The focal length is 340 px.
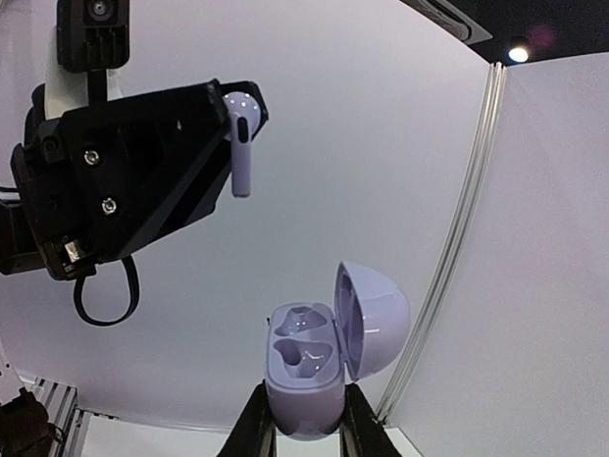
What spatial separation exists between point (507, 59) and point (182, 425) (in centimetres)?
281.8

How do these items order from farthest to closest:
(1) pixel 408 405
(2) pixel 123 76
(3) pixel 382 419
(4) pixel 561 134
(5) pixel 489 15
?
1. (5) pixel 489 15
2. (3) pixel 382 419
3. (1) pixel 408 405
4. (4) pixel 561 134
5. (2) pixel 123 76

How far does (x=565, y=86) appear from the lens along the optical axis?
0.49 meters

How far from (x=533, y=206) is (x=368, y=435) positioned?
0.66 m

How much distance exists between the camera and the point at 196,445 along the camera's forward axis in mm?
509

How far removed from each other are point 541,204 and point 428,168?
0.25 metres

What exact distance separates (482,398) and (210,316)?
0.56 meters

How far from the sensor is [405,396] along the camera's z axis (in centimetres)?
73.9

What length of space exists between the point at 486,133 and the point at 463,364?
1.694ft

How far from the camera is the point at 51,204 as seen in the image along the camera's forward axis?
0.374ft

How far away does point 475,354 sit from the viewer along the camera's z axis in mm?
596

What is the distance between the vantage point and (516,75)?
0.61 m

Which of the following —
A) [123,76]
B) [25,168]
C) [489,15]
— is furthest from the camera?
[489,15]

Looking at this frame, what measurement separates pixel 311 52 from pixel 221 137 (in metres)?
0.52

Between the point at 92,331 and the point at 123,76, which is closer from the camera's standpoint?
the point at 123,76

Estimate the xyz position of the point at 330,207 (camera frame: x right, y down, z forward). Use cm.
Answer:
(4.8, -3.8, 60.8)

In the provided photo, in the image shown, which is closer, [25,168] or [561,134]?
[25,168]

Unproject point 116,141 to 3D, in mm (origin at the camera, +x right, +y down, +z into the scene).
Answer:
(-73, -34, 113)

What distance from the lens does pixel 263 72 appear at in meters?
0.51

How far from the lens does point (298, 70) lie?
53.1 centimetres

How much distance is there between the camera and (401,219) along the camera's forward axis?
664 millimetres

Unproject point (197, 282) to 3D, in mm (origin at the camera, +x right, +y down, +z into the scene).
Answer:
(-186, 95, 557)

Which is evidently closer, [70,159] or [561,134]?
[70,159]
